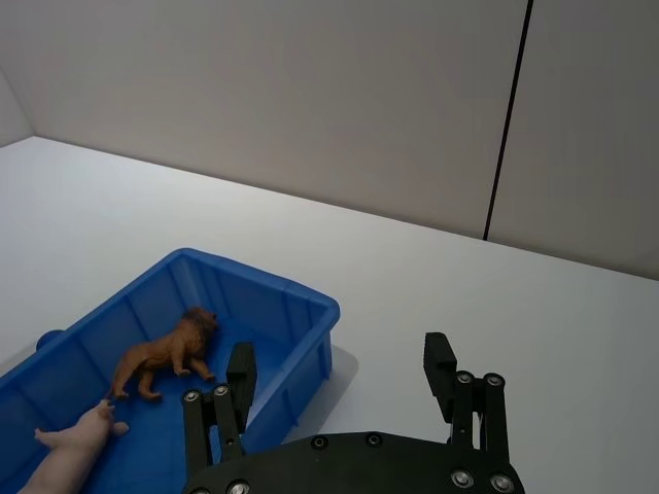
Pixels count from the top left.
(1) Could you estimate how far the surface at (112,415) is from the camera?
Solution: Close to 12 inches.
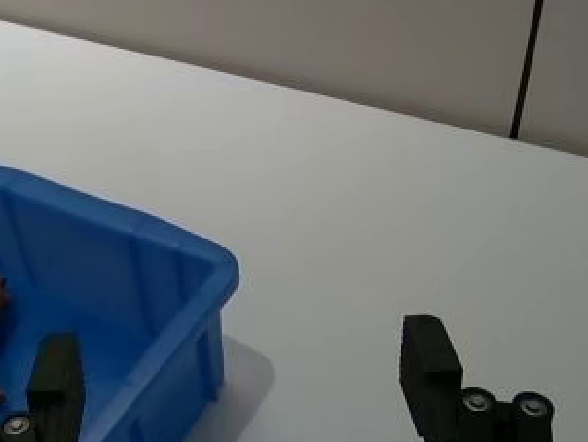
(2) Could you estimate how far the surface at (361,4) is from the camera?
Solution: Close to 19 inches.
